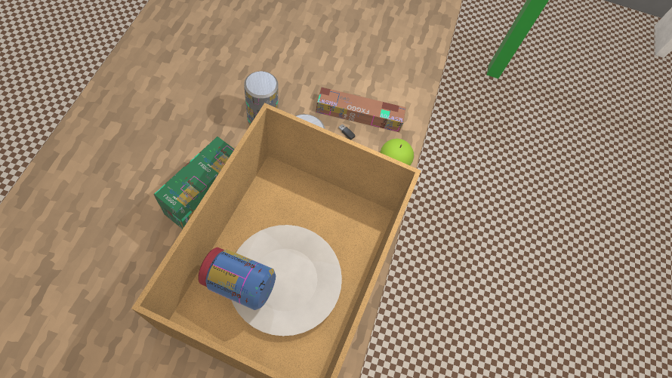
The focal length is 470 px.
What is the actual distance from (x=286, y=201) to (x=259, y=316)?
0.23 metres

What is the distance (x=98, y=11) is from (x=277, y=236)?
182.8 centimetres

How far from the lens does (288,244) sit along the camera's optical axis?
0.90 metres

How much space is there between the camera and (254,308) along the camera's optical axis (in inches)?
30.92

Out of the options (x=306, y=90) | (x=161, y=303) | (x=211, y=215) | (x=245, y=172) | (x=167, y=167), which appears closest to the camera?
(x=161, y=303)

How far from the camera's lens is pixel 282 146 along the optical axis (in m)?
0.93

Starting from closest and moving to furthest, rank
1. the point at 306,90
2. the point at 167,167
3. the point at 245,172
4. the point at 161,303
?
1. the point at 161,303
2. the point at 245,172
3. the point at 167,167
4. the point at 306,90

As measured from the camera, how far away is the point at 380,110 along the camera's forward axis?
1.03m

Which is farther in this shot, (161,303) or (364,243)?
(364,243)

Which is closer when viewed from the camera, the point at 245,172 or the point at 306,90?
the point at 245,172

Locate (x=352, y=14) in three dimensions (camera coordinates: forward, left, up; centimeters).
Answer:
(119.7, -4.3, 44.0)

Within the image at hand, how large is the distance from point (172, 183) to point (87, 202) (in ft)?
0.64

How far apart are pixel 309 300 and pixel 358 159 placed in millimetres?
269

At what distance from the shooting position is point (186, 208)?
835mm

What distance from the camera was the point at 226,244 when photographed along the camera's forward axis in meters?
0.89

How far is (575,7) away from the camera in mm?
2534

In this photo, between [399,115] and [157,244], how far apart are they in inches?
21.90

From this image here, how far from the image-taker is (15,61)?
1.99m

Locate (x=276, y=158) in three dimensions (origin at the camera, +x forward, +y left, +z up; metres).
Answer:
(0.982, 0.123, 0.062)

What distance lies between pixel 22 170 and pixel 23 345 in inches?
48.93

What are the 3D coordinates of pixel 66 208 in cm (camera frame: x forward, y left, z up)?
(89.1, 50.7, -3.7)

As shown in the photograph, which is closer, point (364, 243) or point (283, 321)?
point (283, 321)

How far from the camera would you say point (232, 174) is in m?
0.82
